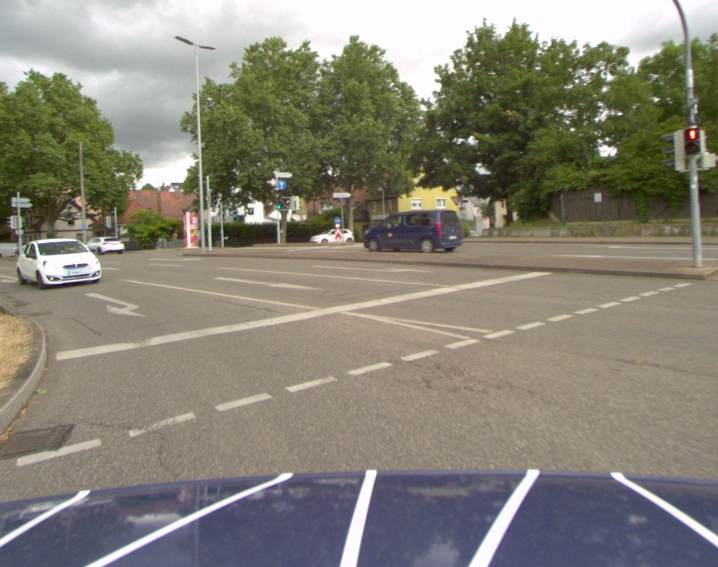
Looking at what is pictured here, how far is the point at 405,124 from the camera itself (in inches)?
1938

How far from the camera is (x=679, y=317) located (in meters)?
7.43

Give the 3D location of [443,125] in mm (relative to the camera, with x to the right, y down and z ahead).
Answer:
(5938, -11074, 32277)

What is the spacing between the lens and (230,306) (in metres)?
10.7

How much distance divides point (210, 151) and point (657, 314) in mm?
46885

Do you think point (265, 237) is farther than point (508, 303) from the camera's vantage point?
Yes

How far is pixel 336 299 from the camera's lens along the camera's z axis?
1068cm

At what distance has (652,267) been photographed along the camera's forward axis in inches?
469

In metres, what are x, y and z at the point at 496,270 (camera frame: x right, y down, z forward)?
(3.93, -0.41, 13.48)

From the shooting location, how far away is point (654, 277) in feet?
35.2

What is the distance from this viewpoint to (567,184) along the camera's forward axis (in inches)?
953

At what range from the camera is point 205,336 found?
315 inches

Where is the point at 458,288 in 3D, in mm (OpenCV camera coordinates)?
(2357, 91, 11211)

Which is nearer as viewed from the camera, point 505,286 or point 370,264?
point 505,286

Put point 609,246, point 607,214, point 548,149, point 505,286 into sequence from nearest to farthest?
point 505,286 → point 609,246 → point 607,214 → point 548,149

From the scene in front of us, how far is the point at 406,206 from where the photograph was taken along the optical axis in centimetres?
6150

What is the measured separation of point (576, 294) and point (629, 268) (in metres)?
3.43

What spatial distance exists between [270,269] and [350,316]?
8.81 m

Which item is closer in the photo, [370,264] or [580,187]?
[370,264]

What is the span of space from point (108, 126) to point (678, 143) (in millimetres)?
57870

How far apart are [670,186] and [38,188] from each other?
56473 millimetres

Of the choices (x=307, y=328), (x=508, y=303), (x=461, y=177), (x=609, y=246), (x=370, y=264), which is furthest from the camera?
(x=461, y=177)

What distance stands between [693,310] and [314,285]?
854cm
